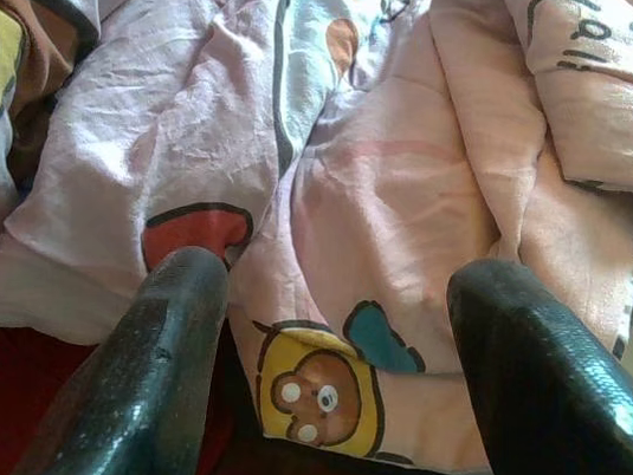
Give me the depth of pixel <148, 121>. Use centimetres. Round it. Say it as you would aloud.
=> Twenty-two centimetres.
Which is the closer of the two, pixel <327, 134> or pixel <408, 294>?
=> Pixel <408, 294>.
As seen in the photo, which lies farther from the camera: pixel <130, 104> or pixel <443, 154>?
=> Pixel <443, 154>.
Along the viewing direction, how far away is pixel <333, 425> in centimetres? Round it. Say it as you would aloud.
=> Twenty-five centimetres.
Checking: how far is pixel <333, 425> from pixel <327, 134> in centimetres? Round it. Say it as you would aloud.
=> Sixteen centimetres.
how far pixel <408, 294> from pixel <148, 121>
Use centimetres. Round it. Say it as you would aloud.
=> Fifteen centimetres.
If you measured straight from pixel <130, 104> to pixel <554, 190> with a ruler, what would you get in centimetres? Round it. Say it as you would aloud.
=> Twenty centimetres.
